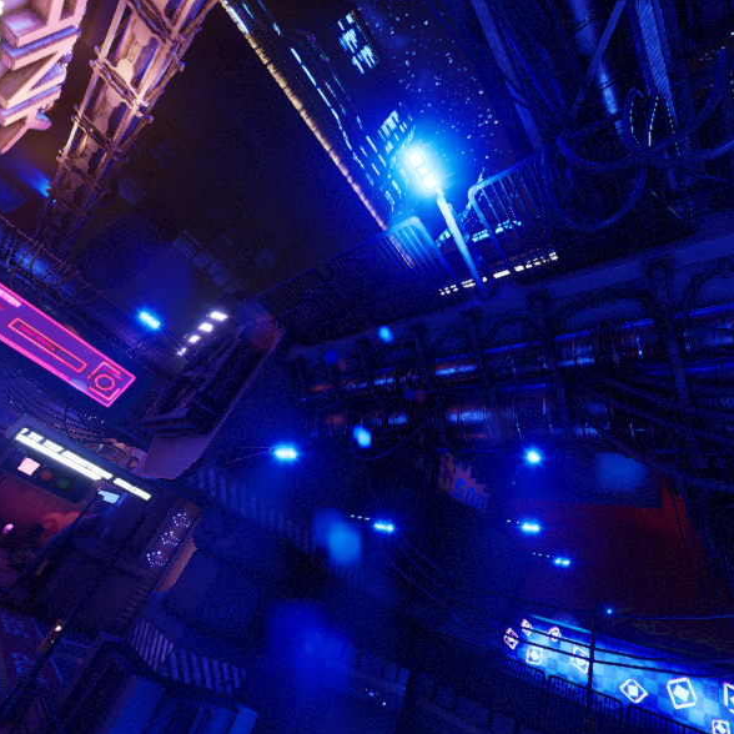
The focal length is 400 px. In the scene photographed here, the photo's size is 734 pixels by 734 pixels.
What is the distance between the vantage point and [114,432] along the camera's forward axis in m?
29.0

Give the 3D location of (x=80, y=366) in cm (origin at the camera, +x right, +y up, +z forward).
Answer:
(-1879, -2, 2673)

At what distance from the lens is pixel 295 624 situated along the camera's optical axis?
15350mm

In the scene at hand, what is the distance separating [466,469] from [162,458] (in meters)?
18.4

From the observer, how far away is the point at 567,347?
25.5ft

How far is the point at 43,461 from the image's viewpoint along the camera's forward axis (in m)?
13.4

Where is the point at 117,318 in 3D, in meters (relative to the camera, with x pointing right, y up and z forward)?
(-15.77, 2.99, 25.86)

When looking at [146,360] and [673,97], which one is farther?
[146,360]

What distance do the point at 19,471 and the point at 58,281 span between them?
16465mm

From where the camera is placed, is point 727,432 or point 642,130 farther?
point 727,432

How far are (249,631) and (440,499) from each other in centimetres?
1026

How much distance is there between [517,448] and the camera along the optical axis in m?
9.22

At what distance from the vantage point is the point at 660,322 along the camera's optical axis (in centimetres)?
638

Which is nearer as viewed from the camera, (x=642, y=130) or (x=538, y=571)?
(x=642, y=130)

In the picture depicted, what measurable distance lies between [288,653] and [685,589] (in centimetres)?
1872

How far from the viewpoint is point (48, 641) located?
12.7 meters

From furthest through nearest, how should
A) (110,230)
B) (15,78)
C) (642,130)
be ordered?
(110,230), (15,78), (642,130)

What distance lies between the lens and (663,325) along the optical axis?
632 centimetres

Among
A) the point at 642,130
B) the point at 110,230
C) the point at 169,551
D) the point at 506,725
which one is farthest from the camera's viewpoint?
the point at 110,230

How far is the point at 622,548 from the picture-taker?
839 inches

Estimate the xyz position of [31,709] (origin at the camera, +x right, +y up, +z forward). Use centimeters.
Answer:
(-1069, -1098, 1270)

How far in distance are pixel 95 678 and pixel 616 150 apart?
18391 millimetres

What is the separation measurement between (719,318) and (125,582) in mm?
32955
